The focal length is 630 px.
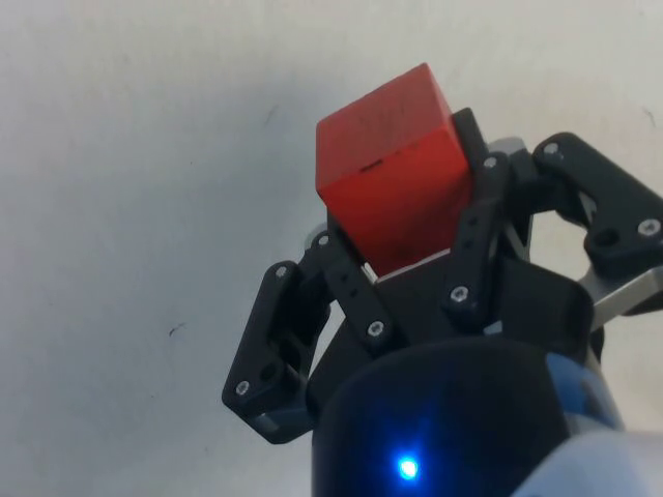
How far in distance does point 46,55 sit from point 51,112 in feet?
0.11

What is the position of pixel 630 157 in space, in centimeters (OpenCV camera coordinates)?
(18.6, -6.4, 39.8)

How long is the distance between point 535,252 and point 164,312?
10.23 inches

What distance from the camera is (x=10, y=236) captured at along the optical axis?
0.41m

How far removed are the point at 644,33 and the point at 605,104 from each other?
0.04 meters

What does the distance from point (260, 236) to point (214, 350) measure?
10.4cm

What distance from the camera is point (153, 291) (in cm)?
43.3

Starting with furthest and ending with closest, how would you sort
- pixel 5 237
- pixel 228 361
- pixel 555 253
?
pixel 228 361 > pixel 555 253 > pixel 5 237

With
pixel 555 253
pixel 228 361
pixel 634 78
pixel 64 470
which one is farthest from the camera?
pixel 64 470

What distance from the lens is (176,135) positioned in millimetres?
374

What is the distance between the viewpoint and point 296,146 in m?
0.38

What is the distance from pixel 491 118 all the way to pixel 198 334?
0.25 m

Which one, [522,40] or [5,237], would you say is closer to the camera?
[522,40]

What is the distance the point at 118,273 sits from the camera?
42.4 cm

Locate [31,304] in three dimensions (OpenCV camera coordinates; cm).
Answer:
(-20.6, 3.1, 43.4)

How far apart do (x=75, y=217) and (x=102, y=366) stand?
0.12 m

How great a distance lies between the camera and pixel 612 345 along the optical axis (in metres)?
0.48

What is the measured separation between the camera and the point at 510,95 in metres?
0.37

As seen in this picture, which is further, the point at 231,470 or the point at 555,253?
the point at 231,470

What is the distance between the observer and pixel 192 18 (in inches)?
13.37

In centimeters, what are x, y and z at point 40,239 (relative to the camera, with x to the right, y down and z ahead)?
(-18.7, -1.3, 40.7)

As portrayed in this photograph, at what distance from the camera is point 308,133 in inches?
14.88
